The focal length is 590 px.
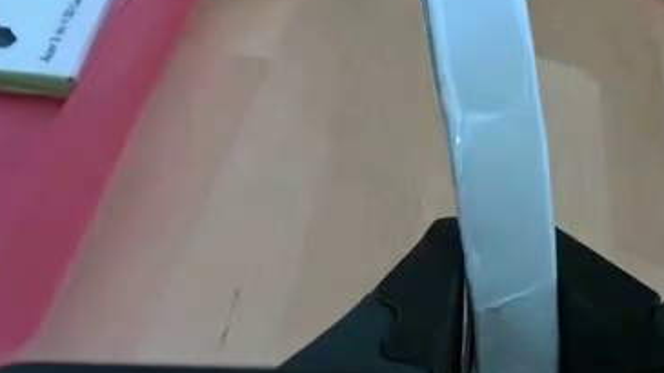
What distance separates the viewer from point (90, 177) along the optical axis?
23.9cm

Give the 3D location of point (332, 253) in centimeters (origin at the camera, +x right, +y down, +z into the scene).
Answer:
(0.1, 2.9, 25.9)

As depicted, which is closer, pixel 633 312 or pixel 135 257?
pixel 633 312

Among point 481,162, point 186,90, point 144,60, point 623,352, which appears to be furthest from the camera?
point 186,90

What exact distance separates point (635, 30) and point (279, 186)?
27.6cm

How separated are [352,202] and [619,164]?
150 mm

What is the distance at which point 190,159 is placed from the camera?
28.1cm

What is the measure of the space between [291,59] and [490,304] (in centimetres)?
26.3

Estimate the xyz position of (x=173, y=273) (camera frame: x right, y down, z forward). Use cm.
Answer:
(-6.1, 3.4, 24.9)

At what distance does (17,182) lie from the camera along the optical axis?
0.267 metres

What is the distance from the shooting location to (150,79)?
29.4cm

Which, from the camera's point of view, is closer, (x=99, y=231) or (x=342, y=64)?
(x=99, y=231)

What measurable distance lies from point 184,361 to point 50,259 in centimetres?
5.8

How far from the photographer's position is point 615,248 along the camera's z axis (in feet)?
0.888

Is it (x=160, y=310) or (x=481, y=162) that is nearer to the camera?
(x=481, y=162)

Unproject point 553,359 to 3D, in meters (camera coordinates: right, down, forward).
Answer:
(0.031, 0.024, 0.079)

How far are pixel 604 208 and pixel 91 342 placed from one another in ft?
0.767

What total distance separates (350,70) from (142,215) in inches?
5.20

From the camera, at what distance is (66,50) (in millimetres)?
288

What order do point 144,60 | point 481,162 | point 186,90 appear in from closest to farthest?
point 481,162 → point 144,60 → point 186,90

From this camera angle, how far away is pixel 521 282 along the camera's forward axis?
80mm

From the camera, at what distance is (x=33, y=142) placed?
0.279 metres

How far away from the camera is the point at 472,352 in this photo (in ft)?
0.276
